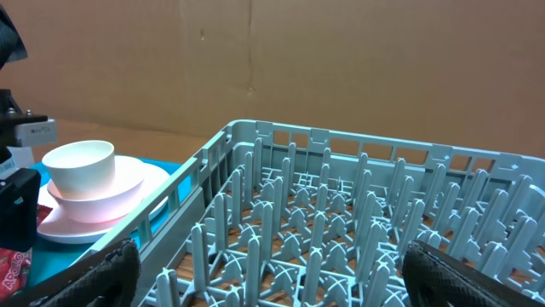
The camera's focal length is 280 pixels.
For the fingers to line up with the pink bowl at (x=102, y=198), the hand should shift 8.0 inches left.
Laterally, the white cup at (x=79, y=166) lies away from the gripper tips by 8.7 inches left.
The gripper's remaining advance to be level with the white cup at (x=79, y=166) is 8.2 inches.
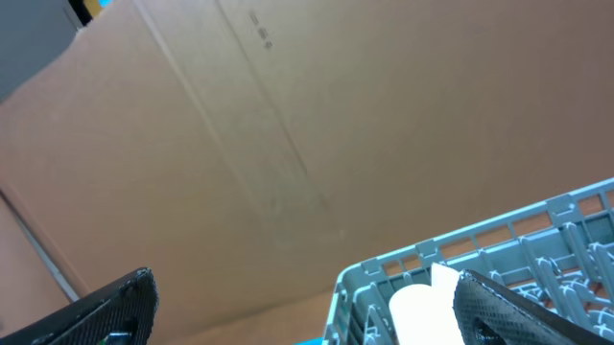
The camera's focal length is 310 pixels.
For the fingers to line up with the white dish at (x=422, y=311), the hand should shift 4.9 inches right.
The gripper's remaining advance to be level with the white dish at (x=422, y=311) is 6.5 inches.
